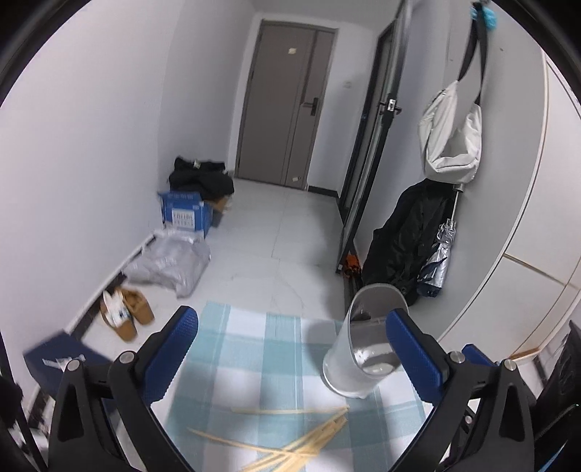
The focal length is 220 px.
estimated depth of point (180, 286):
34.8 inches
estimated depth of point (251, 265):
49.0 inches
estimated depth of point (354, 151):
79.2 inches
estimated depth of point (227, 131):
82.6 inches
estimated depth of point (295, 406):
11.5 inches
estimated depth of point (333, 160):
92.5 inches
